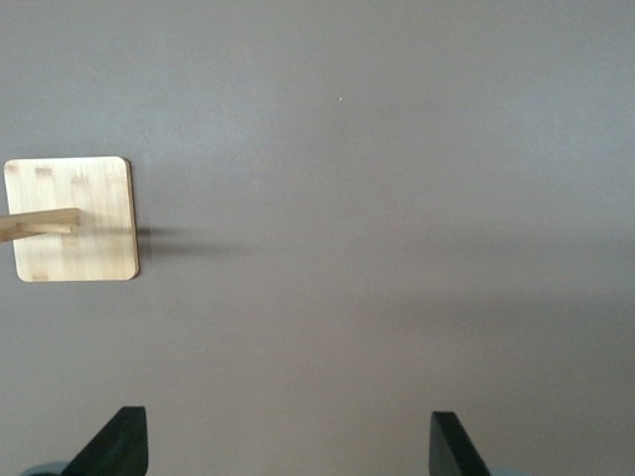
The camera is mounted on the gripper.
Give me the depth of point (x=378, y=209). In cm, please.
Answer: 62.4 centimeters
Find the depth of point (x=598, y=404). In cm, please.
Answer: 65.1 centimeters
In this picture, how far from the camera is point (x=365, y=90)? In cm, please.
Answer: 60.6 centimeters
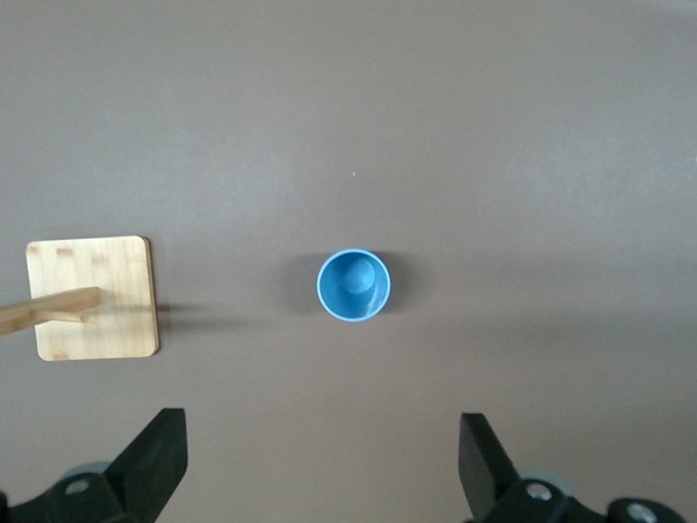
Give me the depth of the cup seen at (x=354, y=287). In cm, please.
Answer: 60.0 centimeters
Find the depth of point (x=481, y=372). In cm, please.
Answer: 61.0 centimeters
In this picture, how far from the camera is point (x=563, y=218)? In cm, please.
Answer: 59.2 centimeters
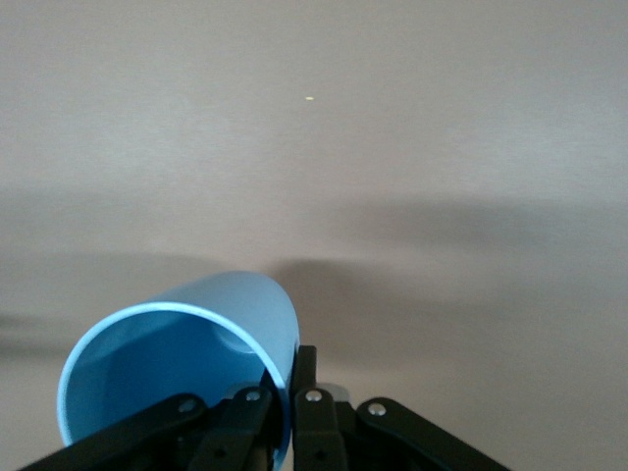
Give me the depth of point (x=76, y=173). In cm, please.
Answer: 26.3 centimeters
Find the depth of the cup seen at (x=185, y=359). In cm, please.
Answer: 18.5 centimeters
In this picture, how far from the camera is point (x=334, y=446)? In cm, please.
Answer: 8.9 centimeters
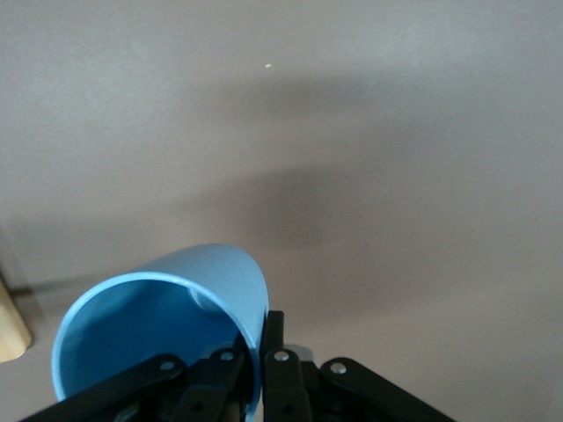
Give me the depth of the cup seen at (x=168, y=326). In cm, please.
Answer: 18.4 centimeters
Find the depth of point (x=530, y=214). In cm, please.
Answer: 40.6 centimeters
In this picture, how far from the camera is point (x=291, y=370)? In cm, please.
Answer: 10.9 centimeters
